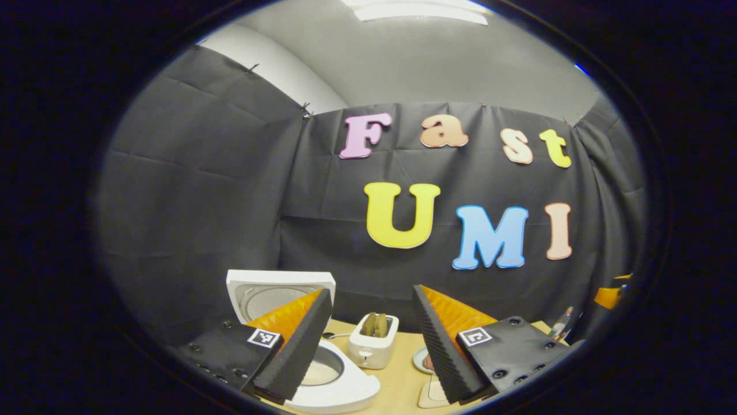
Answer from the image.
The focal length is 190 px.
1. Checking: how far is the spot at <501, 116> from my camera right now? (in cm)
71.5 cm.
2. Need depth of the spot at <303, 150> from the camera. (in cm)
109.7 cm.
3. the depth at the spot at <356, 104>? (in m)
2.345 m.
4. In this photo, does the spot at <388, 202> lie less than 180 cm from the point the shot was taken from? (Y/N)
Y.
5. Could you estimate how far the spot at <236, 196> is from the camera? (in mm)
739 mm.
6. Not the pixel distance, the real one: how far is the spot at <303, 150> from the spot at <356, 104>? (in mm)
1856 mm.
